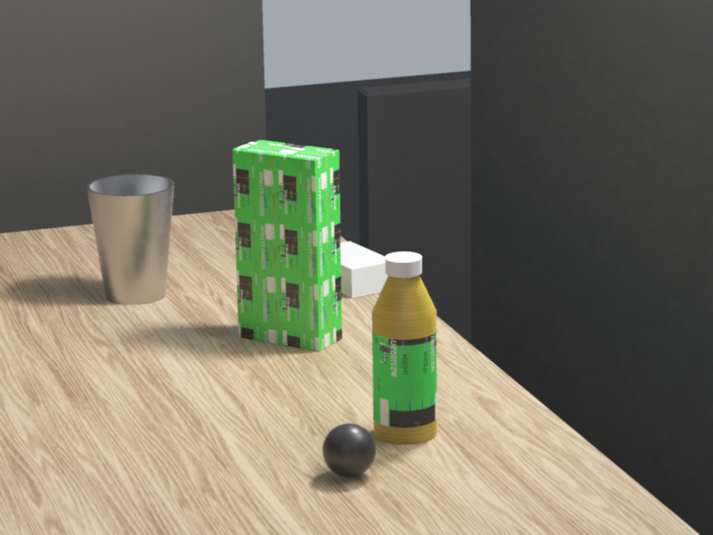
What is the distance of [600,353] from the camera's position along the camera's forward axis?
248.3 centimetres

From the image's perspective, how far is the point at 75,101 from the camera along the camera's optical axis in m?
2.790

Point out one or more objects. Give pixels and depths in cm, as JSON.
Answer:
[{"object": "cup", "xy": [132, 235], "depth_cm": 233.8}, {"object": "box", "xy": [288, 244], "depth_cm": 220.7}]

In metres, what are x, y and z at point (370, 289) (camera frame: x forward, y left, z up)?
(2.384, -0.014, -0.022)

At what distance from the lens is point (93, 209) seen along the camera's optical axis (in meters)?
2.349

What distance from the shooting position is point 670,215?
2286 millimetres

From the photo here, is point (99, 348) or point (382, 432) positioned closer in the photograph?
point (382, 432)

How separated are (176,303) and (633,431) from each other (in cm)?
47.7

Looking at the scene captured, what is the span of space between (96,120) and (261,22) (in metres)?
0.226

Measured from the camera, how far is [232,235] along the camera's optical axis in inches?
102.25

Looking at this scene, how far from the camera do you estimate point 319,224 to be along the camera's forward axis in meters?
2.190

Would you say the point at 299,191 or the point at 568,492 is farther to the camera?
the point at 299,191

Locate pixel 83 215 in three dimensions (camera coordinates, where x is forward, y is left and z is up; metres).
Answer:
(2.831, 0.321, 0.062)

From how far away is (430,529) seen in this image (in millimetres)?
1818

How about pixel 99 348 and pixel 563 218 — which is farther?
pixel 563 218

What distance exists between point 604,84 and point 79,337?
0.580 metres

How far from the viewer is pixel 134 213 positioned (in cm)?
232.9

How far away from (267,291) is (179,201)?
2.137 feet
